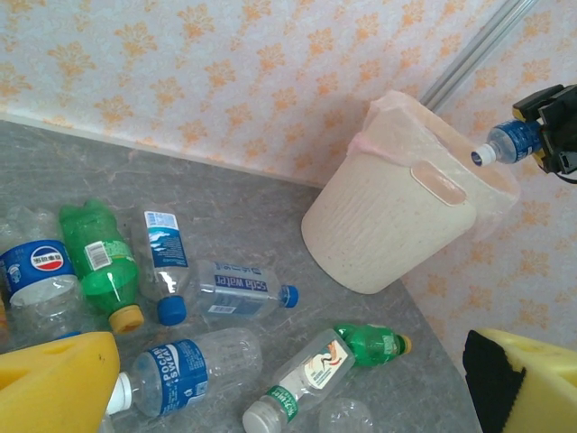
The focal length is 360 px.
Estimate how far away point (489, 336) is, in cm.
8.3
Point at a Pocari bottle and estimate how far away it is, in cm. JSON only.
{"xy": [175, 374], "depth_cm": 32.1}
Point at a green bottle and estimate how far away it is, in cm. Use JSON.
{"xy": [101, 256], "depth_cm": 36.5}
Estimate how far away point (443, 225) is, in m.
0.547
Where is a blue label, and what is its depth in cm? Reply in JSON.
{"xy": [32, 262], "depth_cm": 32.6}
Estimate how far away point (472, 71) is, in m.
0.783
